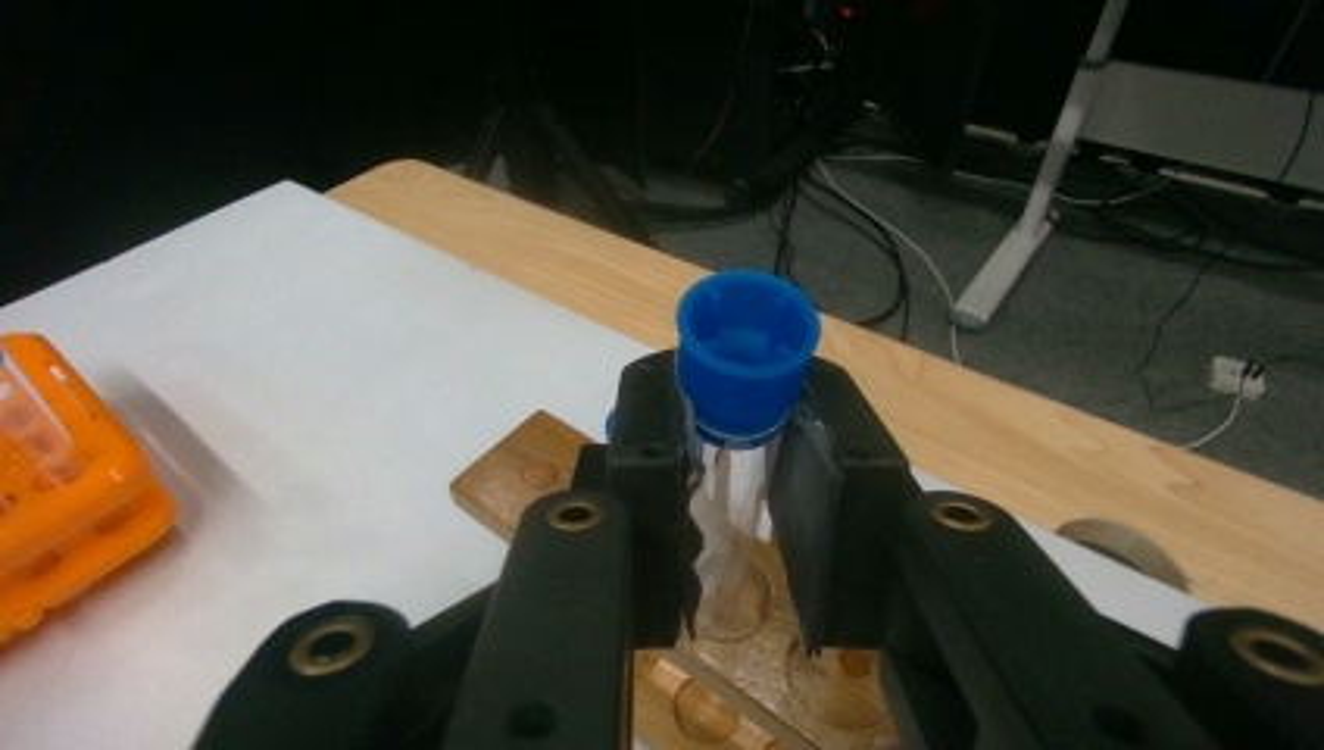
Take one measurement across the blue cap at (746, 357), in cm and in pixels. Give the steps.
Physical size ≈ 1.3 cm
Opposite edges: (679, 357), (810, 357)
Size in the image = 810 − 679 = 131 px
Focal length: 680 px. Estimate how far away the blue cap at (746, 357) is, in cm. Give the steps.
Distance from the camera = focal length × physical size / size in the image = 680 × 1.3 / 131 = 6.7 cm
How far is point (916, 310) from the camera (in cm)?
136.6
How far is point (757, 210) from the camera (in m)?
1.674
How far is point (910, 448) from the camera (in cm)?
31.9
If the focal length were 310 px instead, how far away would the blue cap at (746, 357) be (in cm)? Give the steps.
Distance from the camera = focal length × physical size / size in the image = 310 × 1.3 / 131 = 3.1 cm
